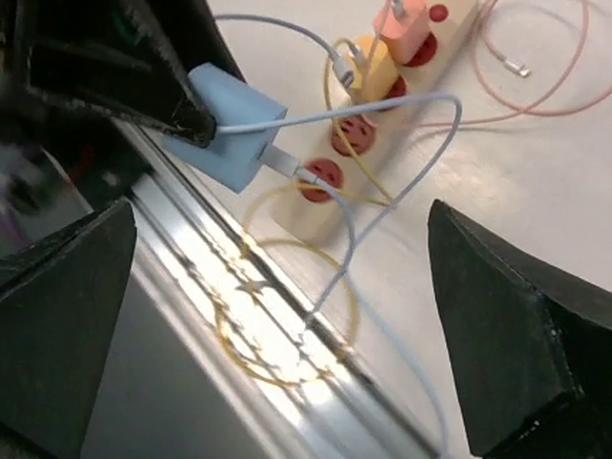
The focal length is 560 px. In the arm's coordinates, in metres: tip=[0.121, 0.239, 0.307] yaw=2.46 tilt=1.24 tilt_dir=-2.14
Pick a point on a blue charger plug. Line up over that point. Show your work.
Blue charger plug: pixel (231, 161)
Spot straight below the gripper: (431, 303)
Gap right in the picture ≈ -0.048 m
Gap up in the picture ≈ 0.042 m
Picture right, in the arm's axes = (cos(yaw), sin(yaw)) = (cos(2.46), sin(2.46)) = (-0.777, 0.630)
Picture up, in the arm's axes = (-sin(yaw), cos(yaw)) = (-0.630, -0.777)
Move = gap right · picture right + gap up · picture up = -0.048 · (-0.777, 0.630) + 0.042 · (-0.630, -0.777) = (0.011, -0.063) m
Target = tip + move = (0.121, 0.239) + (0.011, -0.063) = (0.132, 0.176) m
Distance to move = √(0.011² + (-0.063)²) = 0.064 m
Lined up before the move (within 0.02 m)? 0.064 ≥ 0.02, so no
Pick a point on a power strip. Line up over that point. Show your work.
Power strip: pixel (307, 214)
Spot straight below the gripper: (431, 303)
Gap right in the picture ≈ -0.089 m
Gap up in the picture ≈ 0.070 m
Picture right, in the arm's axes = (cos(yaw), sin(yaw)) = (cos(2.46), sin(2.46)) = (-0.777, 0.630)
Picture up, in the arm's axes = (-sin(yaw), cos(yaw)) = (-0.630, -0.777)
Move = gap right · picture right + gap up · picture up = -0.089 · (-0.777, 0.630) + 0.070 · (-0.630, -0.777) = (0.025, -0.110) m
Target = tip + move = (0.121, 0.239) + (0.025, -0.110) = (0.146, 0.129) m
Distance to move = √(0.025² + (-0.110)²) = 0.113 m
Lined up before the move (within 0.02 m)? 0.113 ≥ 0.02, so no
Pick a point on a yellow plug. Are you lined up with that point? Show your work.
Yellow plug: pixel (383, 71)
Spot straight below the gripper: (431, 303)
Gap right in the picture ≈ -0.016 m
Gap up in the picture ≈ 0.167 m
Picture right, in the arm's axes = (cos(yaw), sin(yaw)) = (cos(2.46), sin(2.46)) = (-0.777, 0.630)
Picture up, in the arm's axes = (-sin(yaw), cos(yaw)) = (-0.630, -0.777)
Move = gap right · picture right + gap up · picture up = -0.016 · (-0.777, 0.630) + 0.167 · (-0.630, -0.777) = (-0.093, -0.140) m
Target = tip + move = (0.121, 0.239) + (-0.093, -0.140) = (0.028, 0.099) m
Distance to move = √((-0.093)² + (-0.140)²) = 0.168 m
Lined up (within 0.02 m)? 0.168 ≥ 0.02, so no
